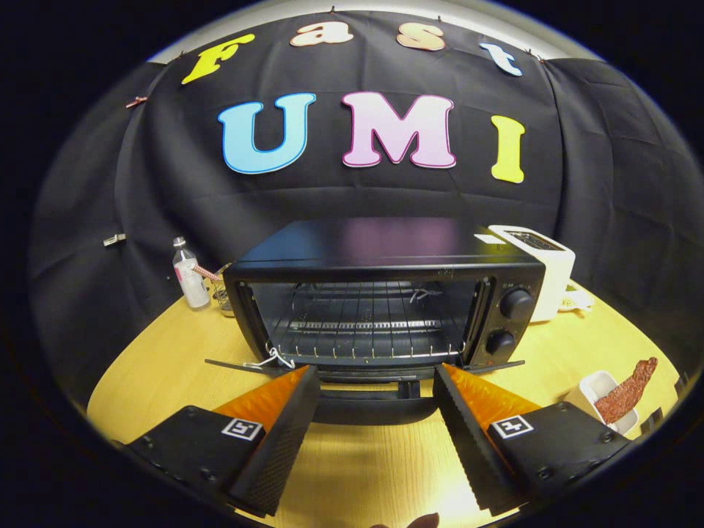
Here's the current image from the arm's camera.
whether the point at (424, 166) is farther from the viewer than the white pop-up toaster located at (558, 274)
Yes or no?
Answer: Yes.
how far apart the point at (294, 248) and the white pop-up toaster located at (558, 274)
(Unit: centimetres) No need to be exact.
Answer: 42 cm.
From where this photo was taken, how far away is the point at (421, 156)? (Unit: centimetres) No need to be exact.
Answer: 66 cm.
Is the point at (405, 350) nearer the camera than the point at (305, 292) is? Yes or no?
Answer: Yes.
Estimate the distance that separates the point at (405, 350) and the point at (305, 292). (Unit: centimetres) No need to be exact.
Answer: 21 cm.
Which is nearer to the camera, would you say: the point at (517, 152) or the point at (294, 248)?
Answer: The point at (294, 248).
